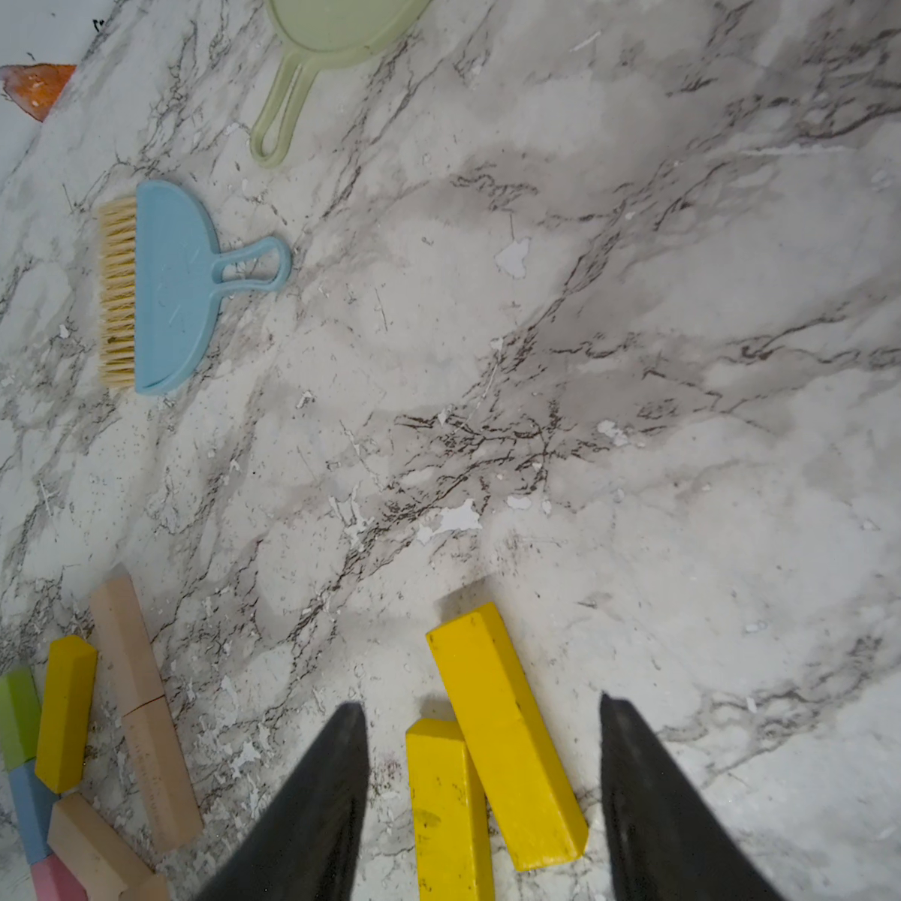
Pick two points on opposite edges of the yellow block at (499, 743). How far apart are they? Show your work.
Physical size ≈ 3.2 cm
Edges: (471, 755), (545, 726)
Size in the image = √((545 − 471)² + (755 − 726)²) = 79 px
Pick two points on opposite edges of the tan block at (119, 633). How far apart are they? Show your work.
Physical size ≈ 7.2 cm
Edges: (105, 583), (140, 705)
Size in the image = √((140 − 105)² + (705 − 583)²) = 127 px
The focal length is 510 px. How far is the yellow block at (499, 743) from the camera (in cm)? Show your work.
Distance = focal length × physical size / size in the image = 510 × 3.2 / 79 = 20.7 cm
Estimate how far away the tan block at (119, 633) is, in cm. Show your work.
Distance = focal length × physical size / size in the image = 510 × 7.2 / 127 = 28.9 cm
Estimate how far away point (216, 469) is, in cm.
29.2
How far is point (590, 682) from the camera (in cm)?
20.0
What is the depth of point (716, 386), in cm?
18.2
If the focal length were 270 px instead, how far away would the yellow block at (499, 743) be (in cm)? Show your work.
Distance = focal length × physical size / size in the image = 270 × 3.2 / 79 = 10.9 cm
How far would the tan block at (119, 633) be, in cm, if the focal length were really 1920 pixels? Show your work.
Distance = focal length × physical size / size in the image = 1920 × 7.2 / 127 = 108.9 cm
